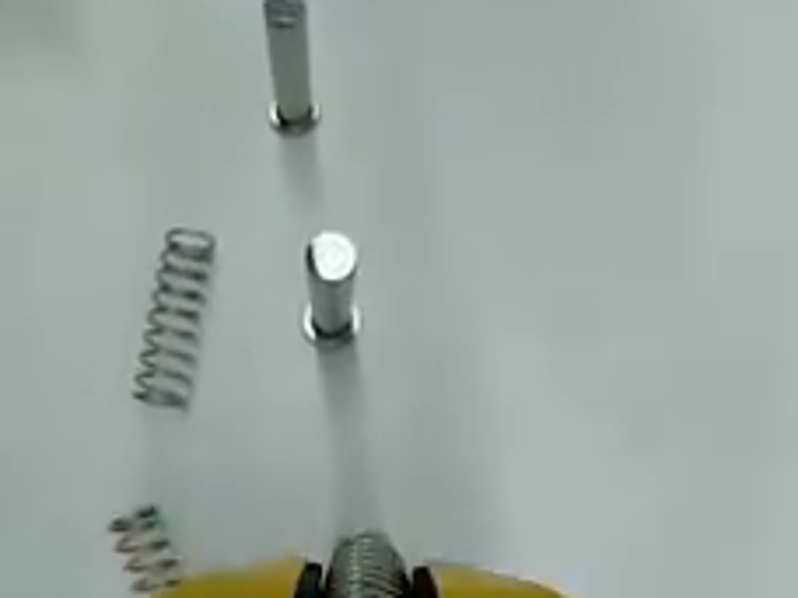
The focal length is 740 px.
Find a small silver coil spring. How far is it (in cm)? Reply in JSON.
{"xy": [187, 264], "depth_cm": 22.7}
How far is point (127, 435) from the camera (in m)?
0.207
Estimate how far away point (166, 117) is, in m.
0.246
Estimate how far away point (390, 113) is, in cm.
24.9
